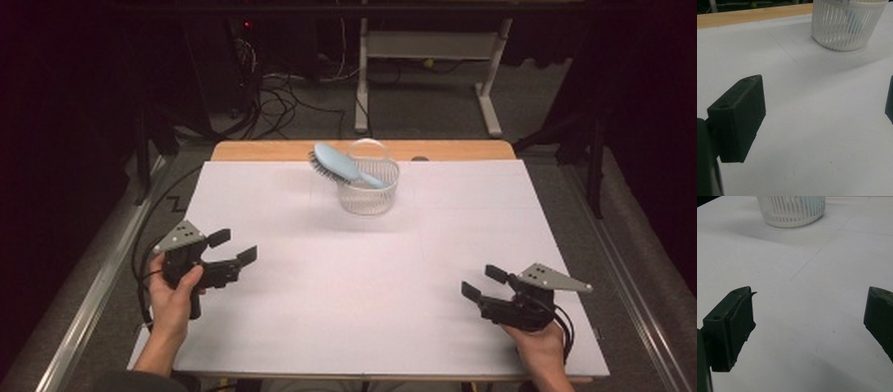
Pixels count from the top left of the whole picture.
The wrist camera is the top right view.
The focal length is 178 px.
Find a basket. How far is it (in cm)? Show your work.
Pixel: (848, 24)
Endpoints: (811, 25), (875, 25)
Size in pixels = 875 − 811 = 64 px
Real size ≈ 11.9 cm
Depth = focal length × real size ÷ size in pixels = 178 × 11.9 ÷ 64 = 33.1 cm
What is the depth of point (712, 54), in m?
0.28
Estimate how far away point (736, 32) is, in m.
0.33
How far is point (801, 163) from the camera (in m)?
0.19
